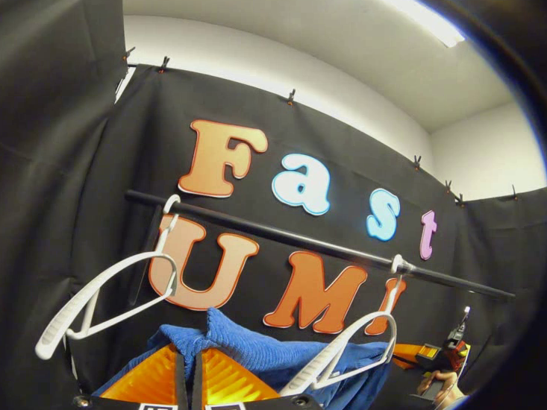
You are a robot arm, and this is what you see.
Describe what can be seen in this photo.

Two white hangers hang from a dark horizontal rail in front of a black cloth backdrop with large colourful letters on it. A blue piece of fabric is near the bottom, behind the orange gripper fingers. Part of a person's hand and some orange and black equipment show at the lower right.

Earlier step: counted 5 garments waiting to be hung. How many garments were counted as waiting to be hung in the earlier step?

5 garments

Quick one: how much further out is pixel (348,126) than pixel (23,186)? Answer in centimetres. Tell me briefly.

by 69.9 cm

Compute the norm of the vector from pixel (104,292) to the black rail at pixel (313,244). Answer in centimetres. Tell me briefly.

70.7 cm

Which is further off, the black rail at pixel (313,244) or pixel (88,198)? Tell me briefly.

Pixel (88,198), it's more distant.

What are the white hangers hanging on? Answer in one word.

Rail

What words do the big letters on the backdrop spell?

Fast UMI

